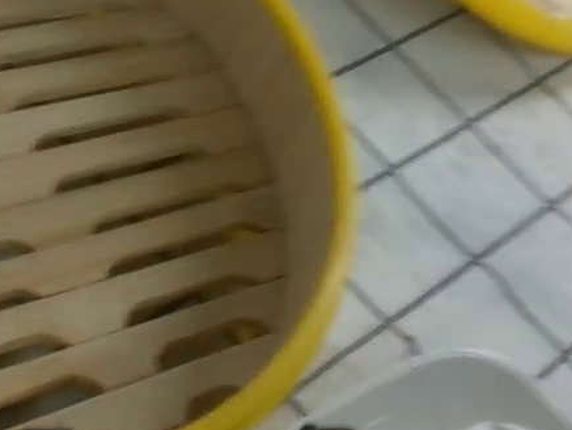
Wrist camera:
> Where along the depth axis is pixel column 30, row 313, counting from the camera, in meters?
0.268 meters
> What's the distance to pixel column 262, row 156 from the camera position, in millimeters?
316 millimeters
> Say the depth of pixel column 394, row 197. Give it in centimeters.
38.4 centimeters
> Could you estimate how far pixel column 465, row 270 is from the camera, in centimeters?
38.1 centimeters
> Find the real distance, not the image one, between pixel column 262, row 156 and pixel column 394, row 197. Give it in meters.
0.079 meters
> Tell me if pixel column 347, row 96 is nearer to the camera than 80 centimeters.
yes
